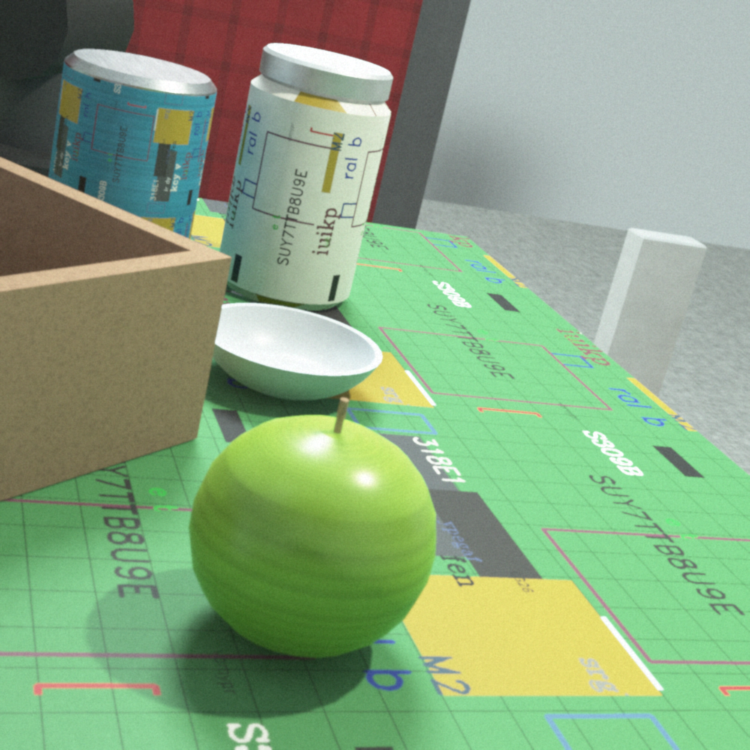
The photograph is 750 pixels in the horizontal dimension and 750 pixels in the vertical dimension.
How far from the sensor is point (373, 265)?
787mm

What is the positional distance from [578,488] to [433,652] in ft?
0.537

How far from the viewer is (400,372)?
61.4 cm

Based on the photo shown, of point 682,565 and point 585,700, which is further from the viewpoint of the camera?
point 682,565

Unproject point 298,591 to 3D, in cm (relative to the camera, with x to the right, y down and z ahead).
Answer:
(-2.0, 5.8, 33.4)

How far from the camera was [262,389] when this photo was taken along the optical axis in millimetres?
536

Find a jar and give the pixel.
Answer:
[304, 176]

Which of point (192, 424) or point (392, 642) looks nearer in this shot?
point (392, 642)

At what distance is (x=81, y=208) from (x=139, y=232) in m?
0.031

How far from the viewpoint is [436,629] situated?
0.399 m

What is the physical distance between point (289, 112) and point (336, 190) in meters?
0.046

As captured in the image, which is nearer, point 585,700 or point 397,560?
point 397,560

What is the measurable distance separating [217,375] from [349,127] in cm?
15.6

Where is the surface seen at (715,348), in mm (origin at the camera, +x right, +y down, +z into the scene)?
(1172, -92, 4299)

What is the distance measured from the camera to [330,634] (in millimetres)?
342

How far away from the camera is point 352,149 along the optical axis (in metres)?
0.638

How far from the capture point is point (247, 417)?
52.2 centimetres

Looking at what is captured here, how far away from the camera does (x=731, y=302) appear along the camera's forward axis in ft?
16.371
